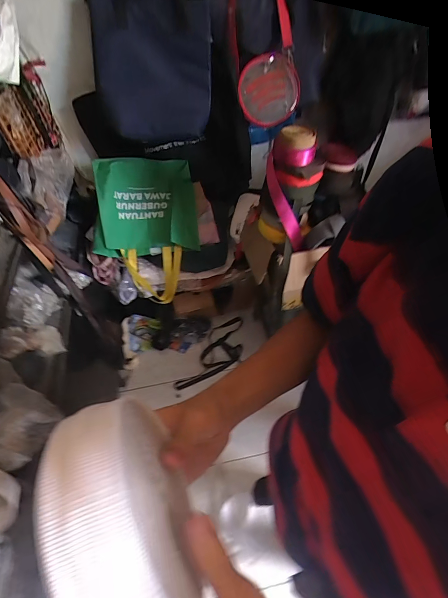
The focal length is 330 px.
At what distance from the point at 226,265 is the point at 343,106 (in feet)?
2.506

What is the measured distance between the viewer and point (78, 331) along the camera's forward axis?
1362 millimetres

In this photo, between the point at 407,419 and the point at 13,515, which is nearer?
the point at 407,419

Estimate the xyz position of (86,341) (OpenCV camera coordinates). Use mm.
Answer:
(-589, 183, 1405)

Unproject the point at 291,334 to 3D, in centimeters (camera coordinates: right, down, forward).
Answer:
(8.3, 4.3, 40.3)

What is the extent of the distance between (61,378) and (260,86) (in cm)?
115.7

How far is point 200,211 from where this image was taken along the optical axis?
4.539 ft

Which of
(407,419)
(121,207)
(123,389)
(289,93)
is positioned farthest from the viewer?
(123,389)

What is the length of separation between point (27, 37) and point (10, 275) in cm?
59.7

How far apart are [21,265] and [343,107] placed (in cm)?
124.0

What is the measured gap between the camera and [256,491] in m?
1.235

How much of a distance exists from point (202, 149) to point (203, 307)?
2.346ft

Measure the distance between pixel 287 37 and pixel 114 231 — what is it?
859mm

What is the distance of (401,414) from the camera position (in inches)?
8.30

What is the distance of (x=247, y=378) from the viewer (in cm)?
34.9

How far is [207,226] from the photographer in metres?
1.361

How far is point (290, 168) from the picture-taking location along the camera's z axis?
2.889 ft

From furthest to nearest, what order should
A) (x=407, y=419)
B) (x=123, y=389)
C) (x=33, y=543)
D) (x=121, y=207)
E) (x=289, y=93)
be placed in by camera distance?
(x=123, y=389) → (x=121, y=207) → (x=289, y=93) → (x=33, y=543) → (x=407, y=419)

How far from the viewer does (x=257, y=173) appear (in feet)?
4.796

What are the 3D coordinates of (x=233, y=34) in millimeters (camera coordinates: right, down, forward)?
(28, -820, 1020)

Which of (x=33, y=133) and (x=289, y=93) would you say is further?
(x=289, y=93)

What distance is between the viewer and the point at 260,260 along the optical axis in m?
1.226
